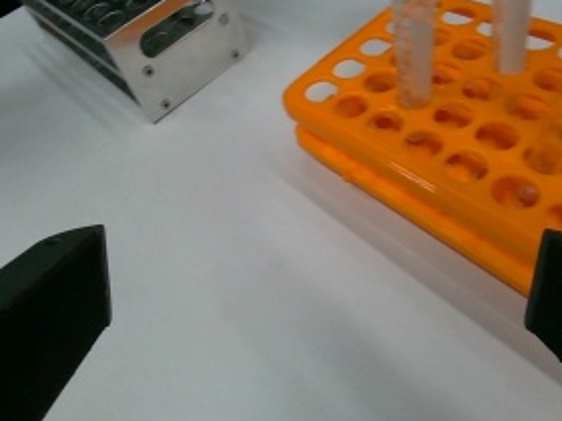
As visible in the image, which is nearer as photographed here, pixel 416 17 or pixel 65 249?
pixel 65 249

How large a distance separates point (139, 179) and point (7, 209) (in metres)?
0.11

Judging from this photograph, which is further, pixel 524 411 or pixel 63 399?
pixel 63 399

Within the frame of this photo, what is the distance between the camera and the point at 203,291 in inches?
9.41

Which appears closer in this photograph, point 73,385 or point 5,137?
point 73,385

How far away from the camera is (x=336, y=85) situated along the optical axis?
0.781 feet

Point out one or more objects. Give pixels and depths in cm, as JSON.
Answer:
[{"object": "steel rack", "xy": [147, 27], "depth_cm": 28.8}, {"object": "orange rack", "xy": [410, 171], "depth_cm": 19.6}]

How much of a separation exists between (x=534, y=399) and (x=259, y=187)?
17.5cm

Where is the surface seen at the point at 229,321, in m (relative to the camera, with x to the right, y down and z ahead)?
(-0.027, 0.058, 0.225)

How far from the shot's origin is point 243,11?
15.70 inches

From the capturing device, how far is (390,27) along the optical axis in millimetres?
261

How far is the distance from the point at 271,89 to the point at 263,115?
28mm

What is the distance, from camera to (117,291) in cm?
25.2

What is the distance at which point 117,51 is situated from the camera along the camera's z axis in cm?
28.4

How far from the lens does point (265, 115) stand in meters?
0.31

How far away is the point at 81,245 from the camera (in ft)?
0.27

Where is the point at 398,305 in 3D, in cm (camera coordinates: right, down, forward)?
(5.6, 4.6, 21.0)

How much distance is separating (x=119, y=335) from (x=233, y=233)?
8.4 cm
